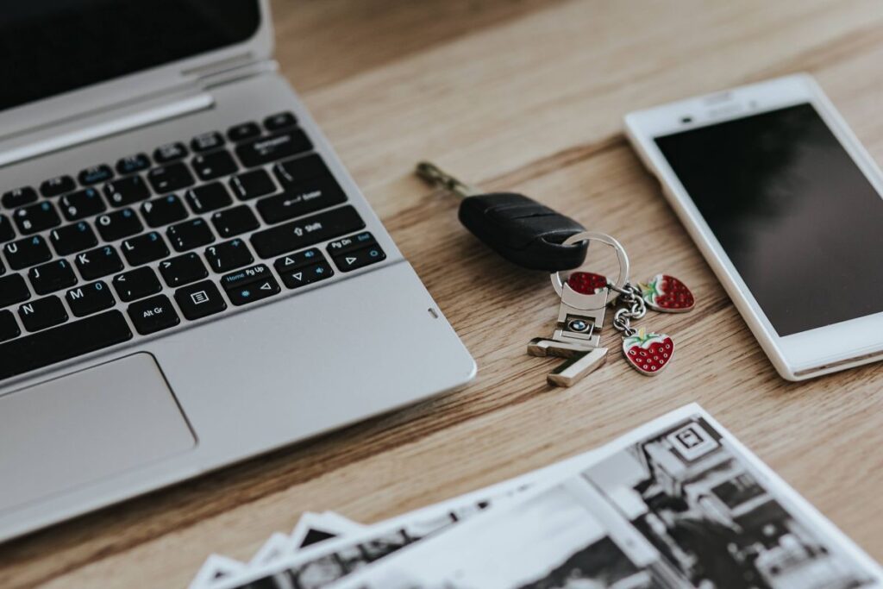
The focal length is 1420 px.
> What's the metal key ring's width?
Roughly 2.9 cm
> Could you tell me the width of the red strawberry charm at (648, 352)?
Roughly 1.8 cm
